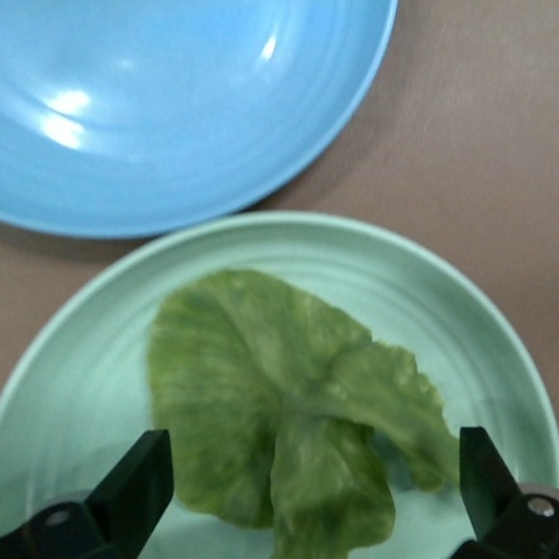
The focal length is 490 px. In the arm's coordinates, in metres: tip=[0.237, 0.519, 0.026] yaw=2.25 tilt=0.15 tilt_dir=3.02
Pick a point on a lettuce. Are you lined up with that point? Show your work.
Lettuce: pixel (283, 395)
Spot straight below the gripper: (317, 435)
Gap right in the image: about -0.011 m
Gap up in the image: about 0.013 m
Image right, in the arm's axes = (cos(yaw), sin(yaw)) = (cos(2.25), sin(2.25)) = (-0.628, 0.778)
Image up, in the arm's axes = (-sin(yaw), cos(yaw)) = (-0.778, -0.628)
Move = gap right * image right + gap up * image up = -0.011 * (-0.628, 0.778) + 0.013 * (-0.778, -0.628) = (-0.003, -0.017) m
Target = tip + move = (0.237, 0.519) + (-0.003, -0.017) = (0.234, 0.502) m
Distance to move = sqrt((-0.003)^2 + (-0.017)^2) = 0.017 m
Lined up (within 0.02 m)? 0.017 < 0.02, so yes
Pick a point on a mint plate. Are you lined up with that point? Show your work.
Mint plate: pixel (81, 369)
Spot straight below the gripper: (317, 435)
Gap right in the image: about -0.082 m
Gap up in the image: about 0.021 m
Image right, in the arm's axes = (cos(yaw), sin(yaw)) = (cos(2.25), sin(2.25)) = (-0.628, 0.778)
Image up, in the arm's axes = (-sin(yaw), cos(yaw)) = (-0.778, -0.628)
Move = gap right * image right + gap up * image up = -0.082 * (-0.628, 0.778) + 0.021 * (-0.778, -0.628) = (0.035, -0.077) m
Target = tip + move = (0.237, 0.519) + (0.035, -0.077) = (0.272, 0.442) m
Distance to move = sqrt(0.035^2 + (-0.077)^2) = 0.085 m
Lined up (within 0.02 m)? 0.085 >= 0.02, so no
